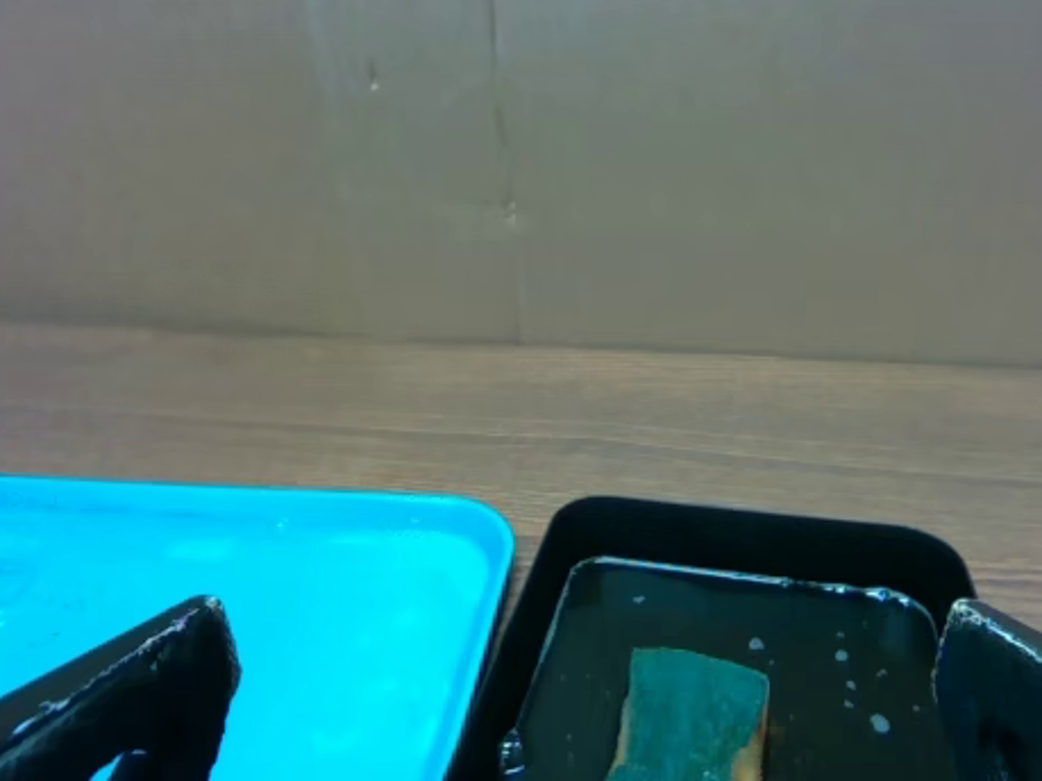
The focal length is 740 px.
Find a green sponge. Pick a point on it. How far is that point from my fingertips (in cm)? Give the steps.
Where the fingertips would meet: at (579, 640), depth ≈ 9.5 cm
Green sponge: at (691, 725), depth ≈ 26.2 cm
Forward = object depth - fingertip depth = 26.2 - 9.5 = 16.7 cm
Right of the fingertips ≈ 3.9 cm
Down from the fingertips ≈ 9.2 cm
Total distance = √(forward² + right² + down²) = √(16.7² + 3.9² + 9.2²) = 19.5 cm
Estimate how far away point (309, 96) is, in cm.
59.6
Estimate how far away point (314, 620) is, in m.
0.354
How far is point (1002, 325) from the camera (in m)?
0.577
